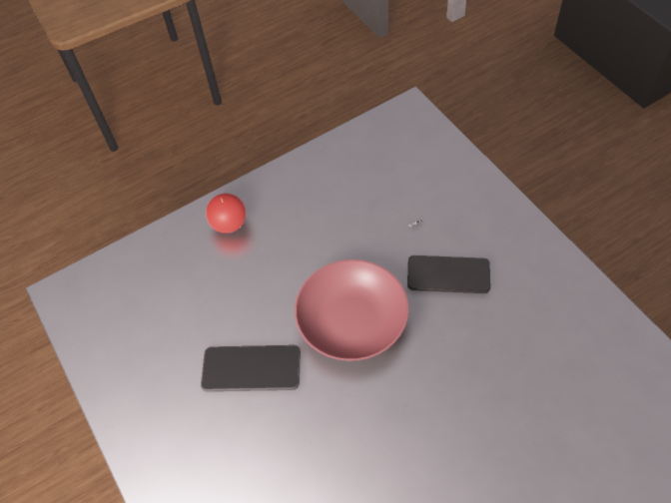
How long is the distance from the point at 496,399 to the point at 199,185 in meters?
1.422

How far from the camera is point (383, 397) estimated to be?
3.742 feet

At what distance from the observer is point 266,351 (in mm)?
1186

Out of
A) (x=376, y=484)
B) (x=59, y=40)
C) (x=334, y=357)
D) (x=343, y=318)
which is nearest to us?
(x=376, y=484)

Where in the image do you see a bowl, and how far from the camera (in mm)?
(350, 309), 1223 mm

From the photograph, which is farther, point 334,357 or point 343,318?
point 343,318

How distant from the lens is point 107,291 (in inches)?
50.18

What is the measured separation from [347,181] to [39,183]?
1370 mm

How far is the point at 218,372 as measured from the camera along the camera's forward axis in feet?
3.841

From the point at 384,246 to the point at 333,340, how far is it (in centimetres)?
20.8

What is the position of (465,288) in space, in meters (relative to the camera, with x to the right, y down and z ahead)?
(0.222, 0.064, 1.227)

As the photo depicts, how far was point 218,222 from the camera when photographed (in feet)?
4.204

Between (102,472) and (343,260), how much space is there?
0.993 metres

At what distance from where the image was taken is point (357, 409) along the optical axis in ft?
3.715

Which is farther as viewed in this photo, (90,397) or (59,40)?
(59,40)

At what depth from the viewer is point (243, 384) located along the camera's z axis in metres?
1.157

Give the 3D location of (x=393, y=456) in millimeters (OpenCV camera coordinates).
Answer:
(88, 310, 1090)

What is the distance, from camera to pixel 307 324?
119.4 cm

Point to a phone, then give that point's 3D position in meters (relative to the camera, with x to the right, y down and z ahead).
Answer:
[251,368], at (-0.137, 0.190, 1.171)
